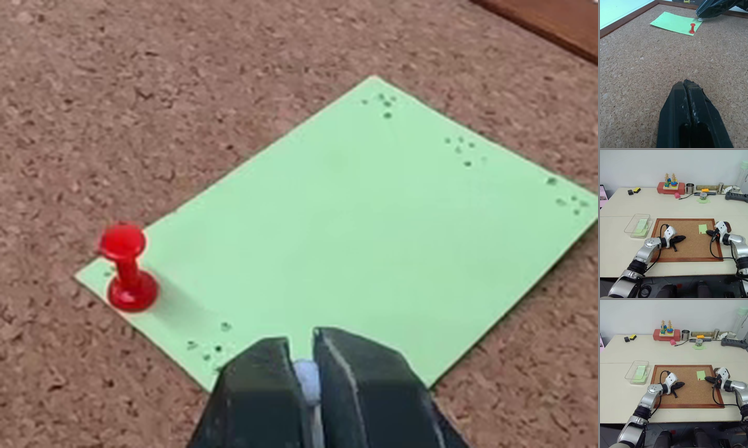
Along the optical axis, the green note at <351, 240> is offset behind the spot at <111, 401> by 2.5 cm.
Comparing the red pushpin at <125, 270> with the spot at <327, 396>, the object at greater depth is the red pushpin at <125, 270>.
The camera's distance to the spot at <484, 420> comes out to 11.6 cm.
The distance from the camera to the spot at <394, 303> is 12.9 cm.
